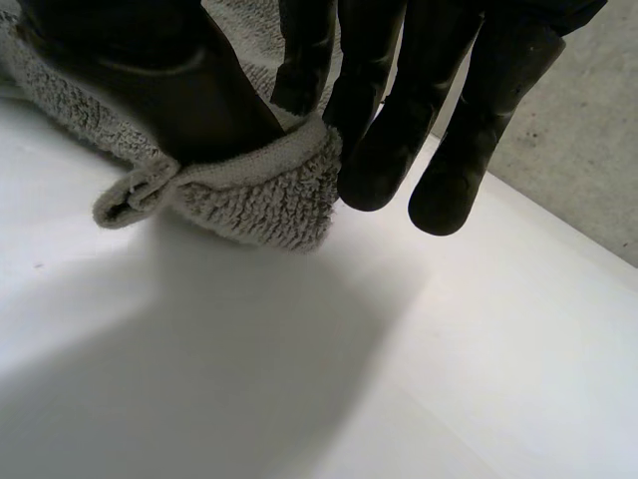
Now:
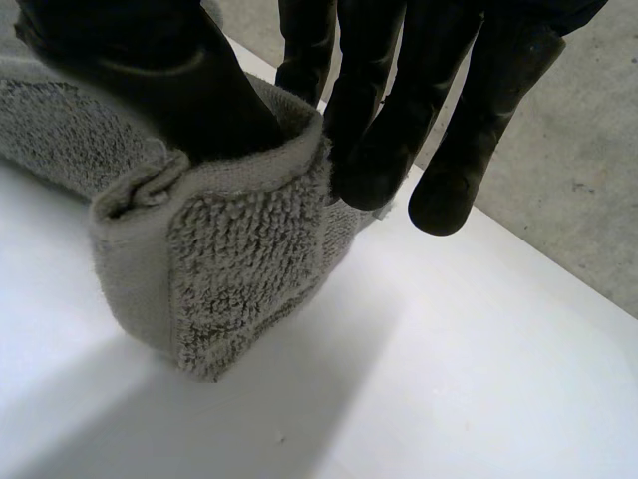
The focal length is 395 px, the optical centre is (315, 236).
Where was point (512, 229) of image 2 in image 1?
[608, 246]
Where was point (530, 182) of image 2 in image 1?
[633, 195]
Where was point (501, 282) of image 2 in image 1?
[620, 309]
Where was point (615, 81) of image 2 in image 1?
out of view
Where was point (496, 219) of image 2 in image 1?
[590, 235]
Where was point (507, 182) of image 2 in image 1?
[604, 195]
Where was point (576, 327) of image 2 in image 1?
out of view
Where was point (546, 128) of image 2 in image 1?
out of view
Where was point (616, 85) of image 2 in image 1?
out of view
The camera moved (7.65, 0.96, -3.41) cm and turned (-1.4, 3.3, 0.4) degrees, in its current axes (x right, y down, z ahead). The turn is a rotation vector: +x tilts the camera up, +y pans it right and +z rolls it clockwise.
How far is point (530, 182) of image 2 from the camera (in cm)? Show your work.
In image 1: (633, 195)
Lens distortion: small
With the camera's turn undone = (633, 195) rotated by (1.4, -3.3, -0.4) degrees = (598, 185)
Shift in x = 598 - 530 = 68 px
Pixels from centre = 598 - 315 = 283 px
Depth = (focal length * move right - pixels from centre * move ahead) / shift = (395 * 7.65 - 283 * (-3.41)) / 68 = (3021.75 - (-965.03)) / 68 = 3986.78 / 68 = 58.6 cm
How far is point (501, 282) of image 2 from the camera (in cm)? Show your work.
In image 1: (620, 309)
Lens distortion: small
With the camera's turn undone = (620, 309) rotated by (1.4, -3.3, -0.4) degrees = (585, 294)
Shift in x = 585 - 501 = 84 px
Pixels from centre = 585 - 315 = 270 px
Depth = (focal length * move right - pixels from centre * move ahead) / shift = (395 * 7.65 - 270 * (-3.41)) / 84 = (3021.75 - (-920.7)) / 84 = 3942.45 / 84 = 46.9 cm
